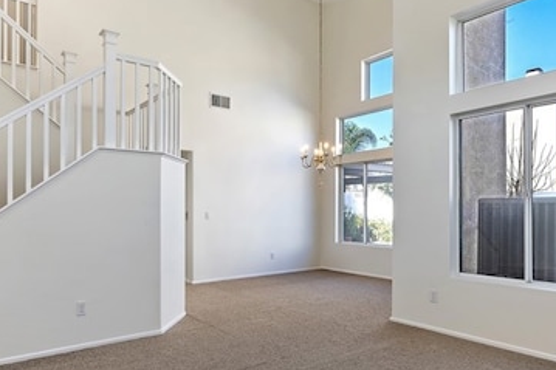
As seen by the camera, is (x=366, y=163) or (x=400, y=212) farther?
(x=366, y=163)

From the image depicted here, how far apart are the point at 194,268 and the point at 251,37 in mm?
4569

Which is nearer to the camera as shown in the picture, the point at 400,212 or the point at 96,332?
the point at 96,332

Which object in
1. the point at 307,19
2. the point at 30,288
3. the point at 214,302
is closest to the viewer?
the point at 30,288

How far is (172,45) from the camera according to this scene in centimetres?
730

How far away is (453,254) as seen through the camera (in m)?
4.44

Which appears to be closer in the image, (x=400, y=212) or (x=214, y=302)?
(x=400, y=212)

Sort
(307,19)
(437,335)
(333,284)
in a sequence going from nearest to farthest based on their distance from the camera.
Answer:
(437,335) → (333,284) → (307,19)

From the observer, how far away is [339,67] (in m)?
9.21

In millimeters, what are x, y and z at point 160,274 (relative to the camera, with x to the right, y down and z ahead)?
(-1197, 923, 4278)

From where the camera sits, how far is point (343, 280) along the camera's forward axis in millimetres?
7684

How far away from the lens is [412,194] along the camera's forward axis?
15.8 ft

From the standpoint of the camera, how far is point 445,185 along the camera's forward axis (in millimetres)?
4505

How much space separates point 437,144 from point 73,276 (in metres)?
3.83

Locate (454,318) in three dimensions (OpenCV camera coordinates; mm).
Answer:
(1825, 1386, 4367)

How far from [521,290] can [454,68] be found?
2.30 meters

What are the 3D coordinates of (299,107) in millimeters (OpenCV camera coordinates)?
(462, -1622, 9206)

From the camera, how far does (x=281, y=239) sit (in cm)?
869

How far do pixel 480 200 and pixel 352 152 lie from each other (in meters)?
4.47

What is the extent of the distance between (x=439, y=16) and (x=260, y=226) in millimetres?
5006

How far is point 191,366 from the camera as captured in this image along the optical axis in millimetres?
3422

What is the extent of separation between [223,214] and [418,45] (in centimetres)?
451

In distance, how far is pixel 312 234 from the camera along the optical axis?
9269mm
